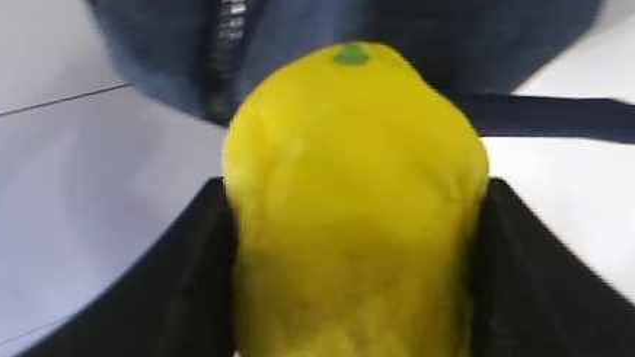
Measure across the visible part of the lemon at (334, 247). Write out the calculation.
True size ≈ 3.4 cm
Edges: (238, 247), (469, 247)
Apparent size = 469 - 238 = 231 px
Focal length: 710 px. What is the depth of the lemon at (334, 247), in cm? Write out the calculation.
Depth = focal length × true size / apparent size = 710 × 3.4 / 231 = 10.5 cm
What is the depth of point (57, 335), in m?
0.077
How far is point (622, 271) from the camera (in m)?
0.331
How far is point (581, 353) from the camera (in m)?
0.071
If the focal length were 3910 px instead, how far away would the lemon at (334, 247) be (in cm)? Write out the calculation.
Depth = focal length × true size / apparent size = 3910 × 3.4 / 231 = 57.5 cm
